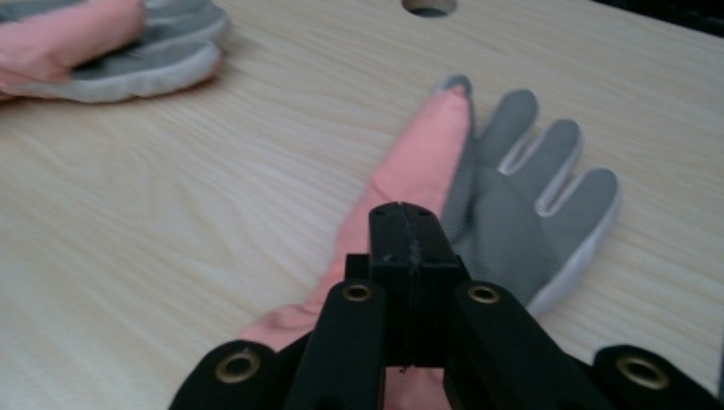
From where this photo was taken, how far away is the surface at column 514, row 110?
9.2 in.
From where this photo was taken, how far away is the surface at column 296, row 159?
9.1 in.
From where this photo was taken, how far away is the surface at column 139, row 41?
10.0 in.
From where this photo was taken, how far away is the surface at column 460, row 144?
7.4 in.
